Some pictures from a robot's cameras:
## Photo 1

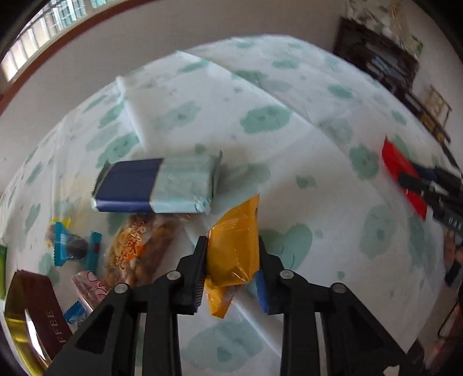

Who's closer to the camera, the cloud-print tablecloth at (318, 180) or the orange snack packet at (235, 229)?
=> the orange snack packet
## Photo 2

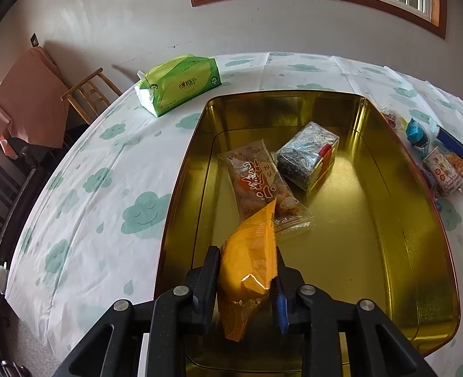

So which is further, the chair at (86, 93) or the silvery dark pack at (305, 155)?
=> the chair
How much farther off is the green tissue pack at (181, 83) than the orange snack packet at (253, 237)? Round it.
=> around 8 in
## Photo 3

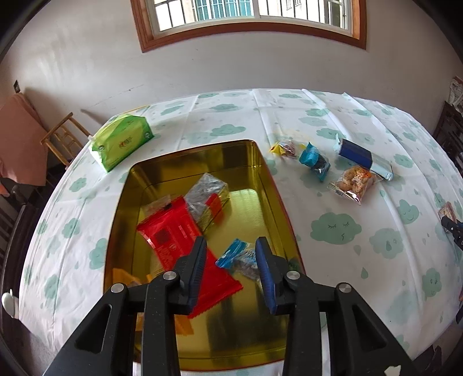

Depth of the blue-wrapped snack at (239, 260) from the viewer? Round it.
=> around 6 in
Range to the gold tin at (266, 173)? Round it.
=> around 7 in
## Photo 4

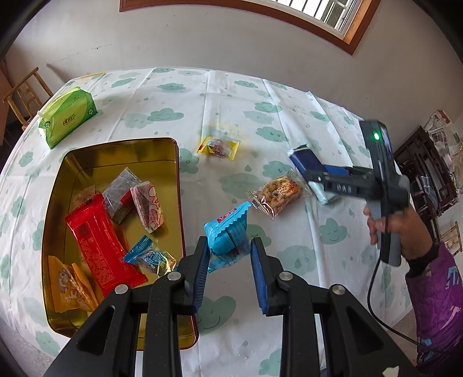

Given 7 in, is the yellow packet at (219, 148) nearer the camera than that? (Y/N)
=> N
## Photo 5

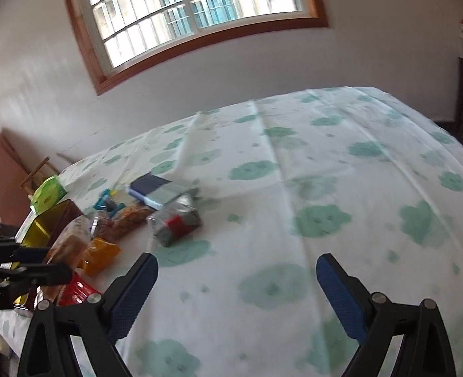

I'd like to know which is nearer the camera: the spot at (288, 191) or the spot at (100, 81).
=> the spot at (288, 191)
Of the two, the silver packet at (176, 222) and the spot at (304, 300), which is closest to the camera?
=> the spot at (304, 300)
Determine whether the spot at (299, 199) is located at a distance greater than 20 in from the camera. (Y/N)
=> N
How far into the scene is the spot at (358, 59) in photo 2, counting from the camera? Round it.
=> around 32 in
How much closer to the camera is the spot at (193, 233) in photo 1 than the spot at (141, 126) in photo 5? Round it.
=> 45 in
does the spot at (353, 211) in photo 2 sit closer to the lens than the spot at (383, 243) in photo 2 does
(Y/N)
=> N
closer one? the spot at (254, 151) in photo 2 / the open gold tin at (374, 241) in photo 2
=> the open gold tin at (374, 241) in photo 2
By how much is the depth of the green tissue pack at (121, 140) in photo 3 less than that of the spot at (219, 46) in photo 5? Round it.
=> 26 in
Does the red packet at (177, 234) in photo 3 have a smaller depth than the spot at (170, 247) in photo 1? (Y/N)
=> N
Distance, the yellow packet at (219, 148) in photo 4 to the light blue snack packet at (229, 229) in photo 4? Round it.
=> around 7 in
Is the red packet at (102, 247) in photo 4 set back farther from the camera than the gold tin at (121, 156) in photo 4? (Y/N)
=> N
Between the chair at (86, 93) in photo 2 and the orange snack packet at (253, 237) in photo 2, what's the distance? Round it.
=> around 65 in
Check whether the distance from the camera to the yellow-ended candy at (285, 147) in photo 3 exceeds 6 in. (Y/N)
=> Y
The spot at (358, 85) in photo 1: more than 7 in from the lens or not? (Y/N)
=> Y
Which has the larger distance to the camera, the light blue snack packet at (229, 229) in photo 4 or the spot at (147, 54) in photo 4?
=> the spot at (147, 54) in photo 4
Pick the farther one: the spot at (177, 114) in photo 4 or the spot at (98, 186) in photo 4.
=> the spot at (177, 114) in photo 4
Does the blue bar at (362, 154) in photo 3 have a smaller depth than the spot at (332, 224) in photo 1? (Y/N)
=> N
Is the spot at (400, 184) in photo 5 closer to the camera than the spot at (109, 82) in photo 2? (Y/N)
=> Y
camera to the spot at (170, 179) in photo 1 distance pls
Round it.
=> around 5 in
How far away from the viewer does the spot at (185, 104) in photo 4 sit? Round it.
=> around 13 in
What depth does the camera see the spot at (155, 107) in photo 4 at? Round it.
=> around 12 in
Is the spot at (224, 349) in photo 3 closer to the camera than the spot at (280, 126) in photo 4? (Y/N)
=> Y
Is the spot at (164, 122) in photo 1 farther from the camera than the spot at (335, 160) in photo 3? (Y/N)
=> N
